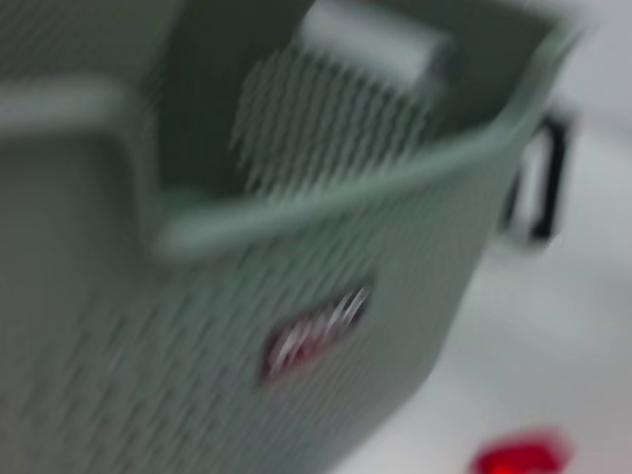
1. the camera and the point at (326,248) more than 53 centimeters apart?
No
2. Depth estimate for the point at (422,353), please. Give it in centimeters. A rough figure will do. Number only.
39
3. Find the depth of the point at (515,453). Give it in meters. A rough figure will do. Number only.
0.39
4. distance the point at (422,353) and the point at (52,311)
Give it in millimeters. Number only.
238
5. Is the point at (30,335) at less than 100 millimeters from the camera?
No
